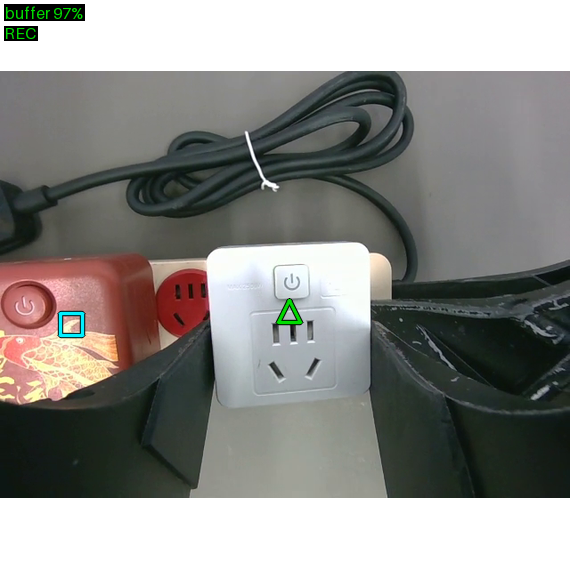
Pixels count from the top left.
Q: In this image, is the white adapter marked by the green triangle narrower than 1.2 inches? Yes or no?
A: No
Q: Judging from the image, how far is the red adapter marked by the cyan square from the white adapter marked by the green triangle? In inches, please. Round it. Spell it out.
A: Three inches
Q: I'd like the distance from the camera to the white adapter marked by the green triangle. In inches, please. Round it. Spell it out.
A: Five inches
